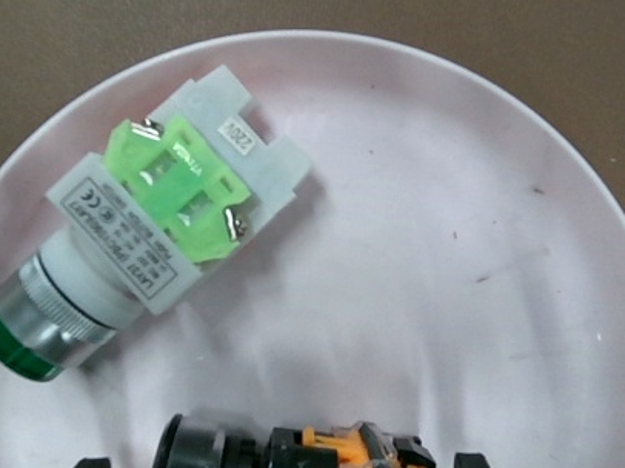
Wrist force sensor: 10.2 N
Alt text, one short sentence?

A push-button switch with a green cap lies on a pale round plate, with a black and orange part at the bottom edge.

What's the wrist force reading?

10.2 N

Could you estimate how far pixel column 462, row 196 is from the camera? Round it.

Roughly 16 centimeters.

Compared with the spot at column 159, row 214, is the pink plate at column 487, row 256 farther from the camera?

Yep

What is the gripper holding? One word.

Nothing

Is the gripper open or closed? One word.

Open

